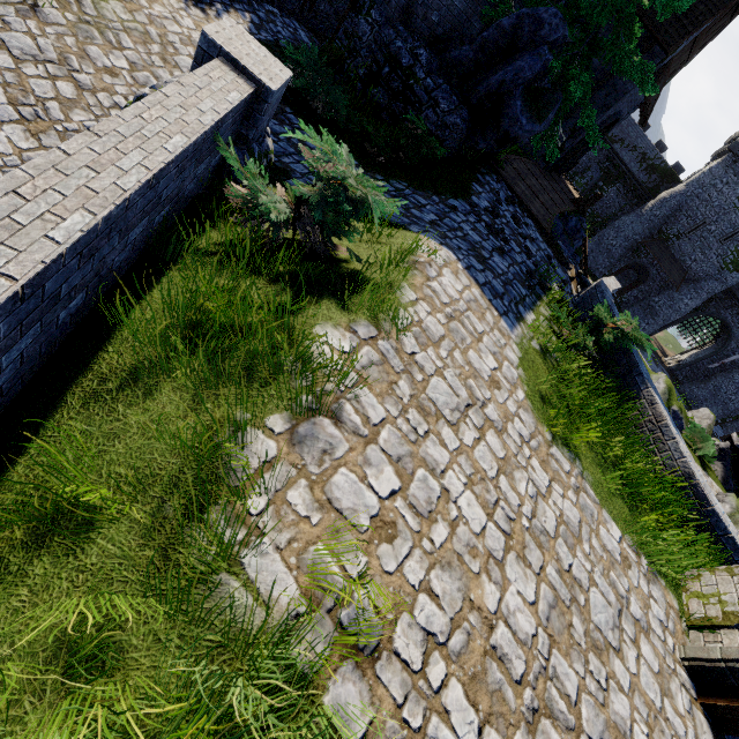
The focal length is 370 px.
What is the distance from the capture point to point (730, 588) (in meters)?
4.86

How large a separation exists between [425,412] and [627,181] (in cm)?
4941

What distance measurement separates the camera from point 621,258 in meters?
39.6

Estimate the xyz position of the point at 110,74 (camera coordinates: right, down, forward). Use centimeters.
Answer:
(-472, -537, 673)

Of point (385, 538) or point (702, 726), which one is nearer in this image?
point (385, 538)

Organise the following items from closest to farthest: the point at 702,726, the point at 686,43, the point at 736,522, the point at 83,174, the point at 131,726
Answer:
the point at 131,726 < the point at 83,174 < the point at 702,726 < the point at 736,522 < the point at 686,43

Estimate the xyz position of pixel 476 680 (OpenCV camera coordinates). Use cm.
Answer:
(74, 214, 255)

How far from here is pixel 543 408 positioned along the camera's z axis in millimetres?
5336

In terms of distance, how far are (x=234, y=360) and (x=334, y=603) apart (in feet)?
6.20

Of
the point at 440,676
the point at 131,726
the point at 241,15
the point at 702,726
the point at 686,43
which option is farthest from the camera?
the point at 686,43

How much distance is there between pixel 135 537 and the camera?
6.84 ft

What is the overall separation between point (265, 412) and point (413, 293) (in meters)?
2.65

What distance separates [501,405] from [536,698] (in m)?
2.77

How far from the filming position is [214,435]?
2564 millimetres

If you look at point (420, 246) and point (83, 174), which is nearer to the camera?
point (83, 174)

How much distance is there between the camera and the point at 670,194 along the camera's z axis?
116ft

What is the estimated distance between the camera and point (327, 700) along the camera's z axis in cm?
196

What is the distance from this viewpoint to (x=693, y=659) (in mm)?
4258

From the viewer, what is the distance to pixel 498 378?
492 centimetres

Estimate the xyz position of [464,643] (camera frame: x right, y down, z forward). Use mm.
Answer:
(678, 1951, 2629)

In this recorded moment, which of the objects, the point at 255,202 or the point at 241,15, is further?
the point at 241,15

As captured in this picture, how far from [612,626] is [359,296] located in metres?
4.37

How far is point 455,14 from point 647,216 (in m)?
37.0
